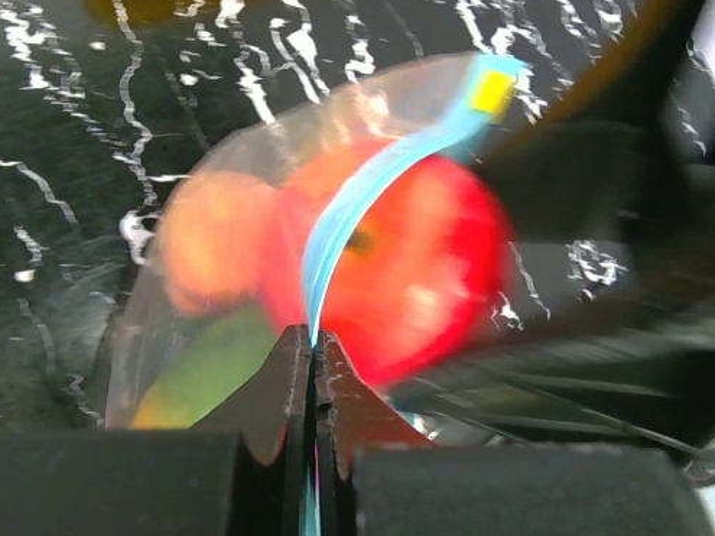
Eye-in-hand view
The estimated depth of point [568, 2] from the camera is 19 in.
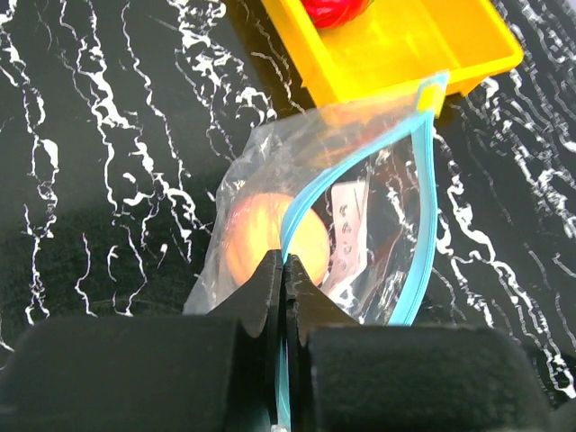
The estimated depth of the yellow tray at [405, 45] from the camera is 17 in.
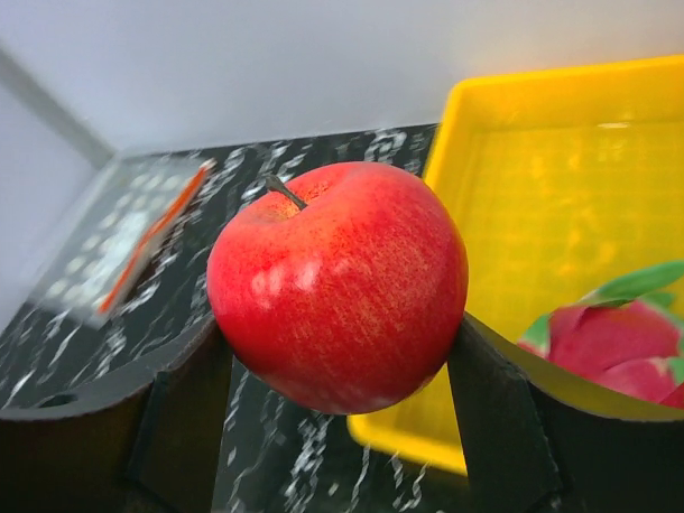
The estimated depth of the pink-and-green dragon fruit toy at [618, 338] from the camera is 9 in.
